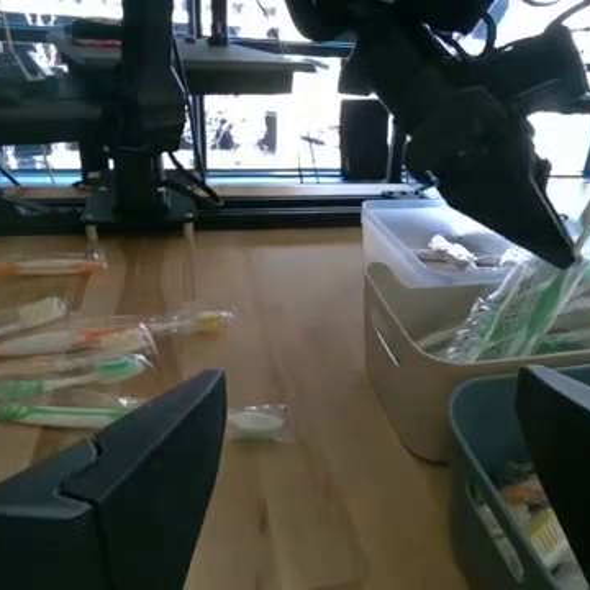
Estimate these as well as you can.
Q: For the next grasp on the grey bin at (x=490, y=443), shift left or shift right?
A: right
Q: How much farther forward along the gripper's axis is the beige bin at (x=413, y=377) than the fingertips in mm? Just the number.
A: 174
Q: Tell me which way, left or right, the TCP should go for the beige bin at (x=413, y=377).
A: right
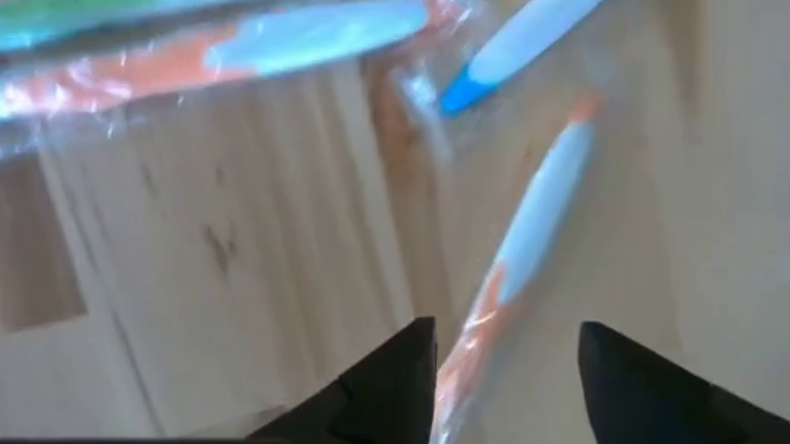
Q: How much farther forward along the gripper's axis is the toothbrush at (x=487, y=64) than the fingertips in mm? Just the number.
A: 63
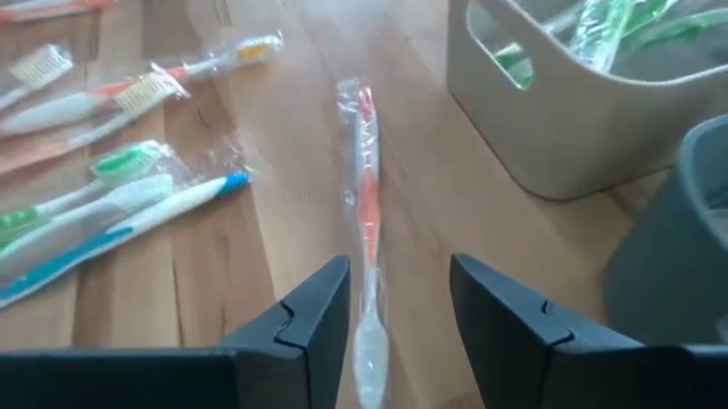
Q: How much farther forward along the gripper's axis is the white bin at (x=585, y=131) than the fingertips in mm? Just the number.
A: 50
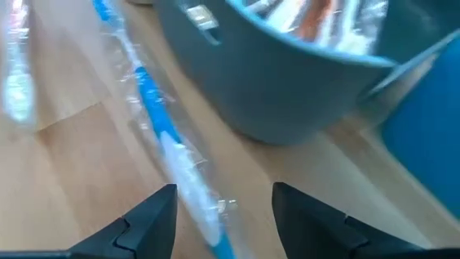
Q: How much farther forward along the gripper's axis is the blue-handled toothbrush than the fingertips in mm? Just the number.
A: 7
